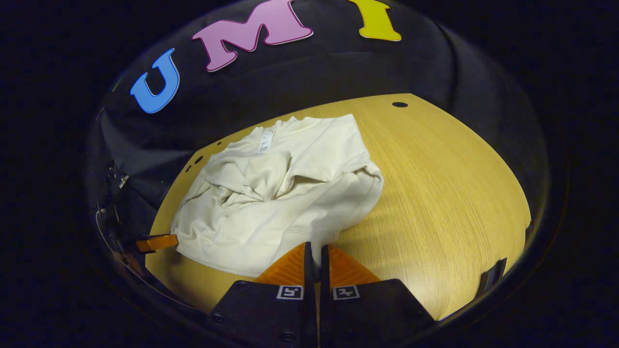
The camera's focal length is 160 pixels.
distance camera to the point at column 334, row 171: 0.258 meters
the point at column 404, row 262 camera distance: 0.130 meters
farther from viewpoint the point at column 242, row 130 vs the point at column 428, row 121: the point at column 242, row 130
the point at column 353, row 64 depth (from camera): 0.391 meters
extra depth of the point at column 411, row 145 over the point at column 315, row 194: 0.037 meters
